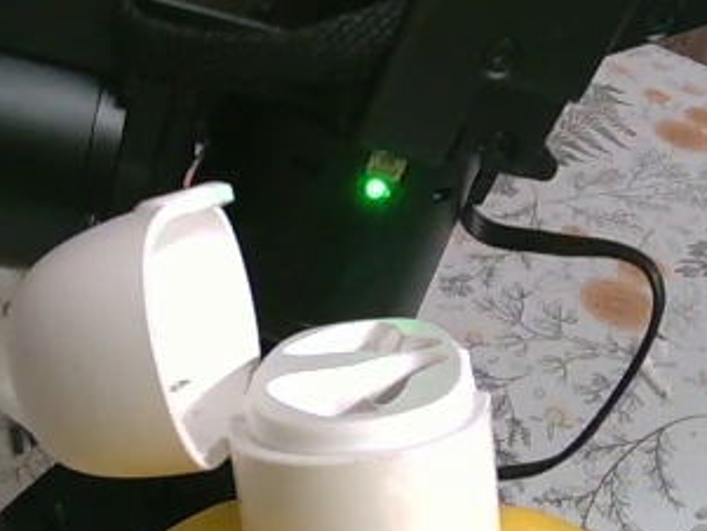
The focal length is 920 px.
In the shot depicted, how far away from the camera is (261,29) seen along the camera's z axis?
0.473ft

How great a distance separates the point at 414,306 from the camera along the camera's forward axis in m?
0.190

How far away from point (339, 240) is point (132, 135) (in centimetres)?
4.2

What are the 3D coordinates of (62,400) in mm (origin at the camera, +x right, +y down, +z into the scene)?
(-22, 10, 69)

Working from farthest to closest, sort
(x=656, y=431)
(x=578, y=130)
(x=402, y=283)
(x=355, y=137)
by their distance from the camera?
(x=578, y=130), (x=656, y=431), (x=402, y=283), (x=355, y=137)

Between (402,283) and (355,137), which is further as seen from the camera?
(402,283)

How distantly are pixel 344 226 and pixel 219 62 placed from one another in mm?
39

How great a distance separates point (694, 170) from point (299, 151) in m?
0.504

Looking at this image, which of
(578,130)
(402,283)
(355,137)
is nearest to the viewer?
(355,137)

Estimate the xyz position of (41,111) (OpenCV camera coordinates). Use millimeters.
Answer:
(-51, -25, 149)

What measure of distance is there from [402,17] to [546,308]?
35.5cm

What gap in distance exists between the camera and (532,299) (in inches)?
18.60

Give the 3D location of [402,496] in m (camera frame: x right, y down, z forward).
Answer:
(0.003, 0.016, 0.065)

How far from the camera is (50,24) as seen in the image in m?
0.145

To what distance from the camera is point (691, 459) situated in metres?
0.402

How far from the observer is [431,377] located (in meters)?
0.074

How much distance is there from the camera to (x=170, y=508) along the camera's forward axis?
0.207m

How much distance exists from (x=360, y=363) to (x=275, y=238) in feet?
0.317

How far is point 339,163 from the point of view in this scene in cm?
16.0

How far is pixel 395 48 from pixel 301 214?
0.044 m

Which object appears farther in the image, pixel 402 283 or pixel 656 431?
pixel 656 431

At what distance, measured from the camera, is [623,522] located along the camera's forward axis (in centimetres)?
37.0

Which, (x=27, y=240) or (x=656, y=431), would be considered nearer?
(x=27, y=240)
